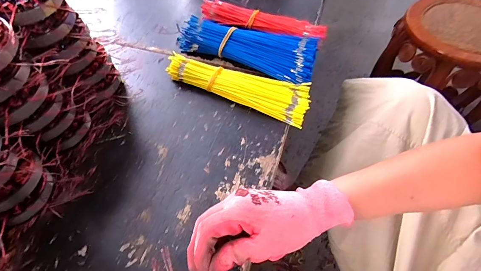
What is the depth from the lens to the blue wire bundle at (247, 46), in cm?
53.7
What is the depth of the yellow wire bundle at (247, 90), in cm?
49.4
